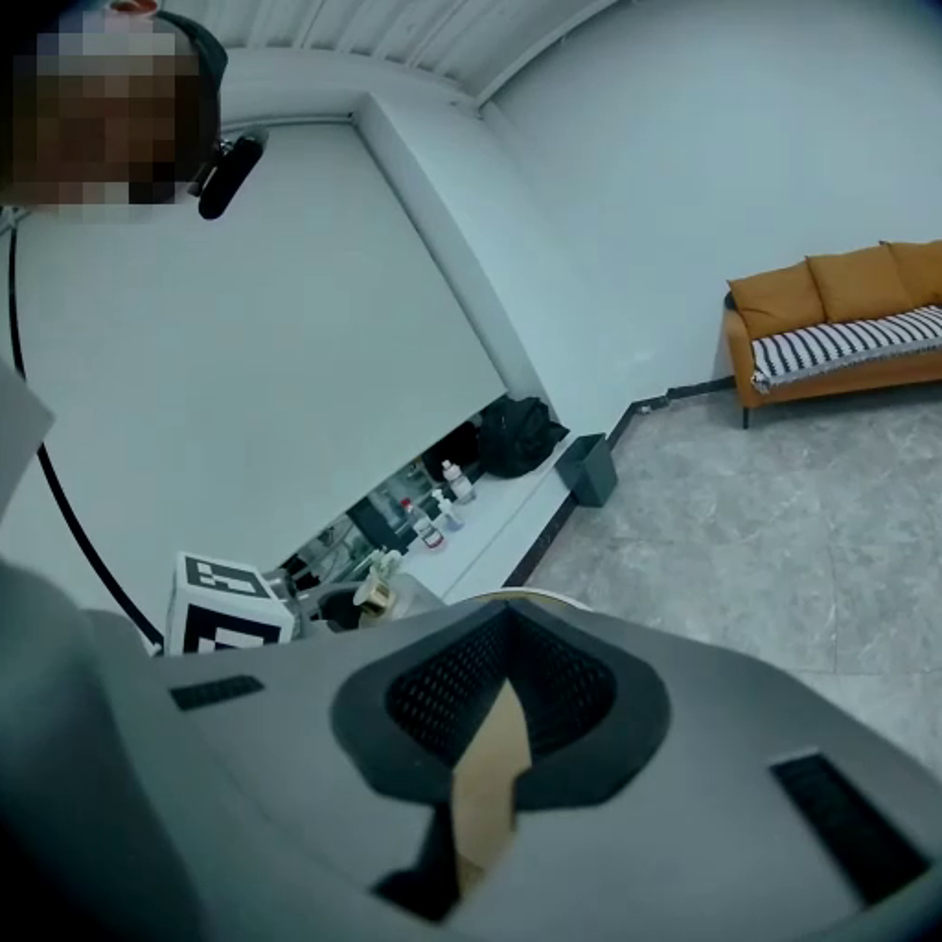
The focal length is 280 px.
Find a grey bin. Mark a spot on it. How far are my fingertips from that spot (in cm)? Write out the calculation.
Where the fingertips would meet: at (489, 594), depth ≈ 10.7 cm
Grey bin: at (585, 466), depth ≈ 125.5 cm
Forward = object depth − fingertip depth = 125.5 − 10.7 = 114.8 cm
Right of the fingertips ≈ 37.5 cm
Down from the fingertips ≈ -4.6 cm
Total distance = √(forward² + right² + down²) = √(114.8² + 37.5² + (-4.6)²) = 120.9 cm
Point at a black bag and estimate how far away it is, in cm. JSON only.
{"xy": [519, 433], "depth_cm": 113.7}
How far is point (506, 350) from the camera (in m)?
1.31
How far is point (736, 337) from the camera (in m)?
1.02
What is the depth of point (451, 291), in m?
1.24
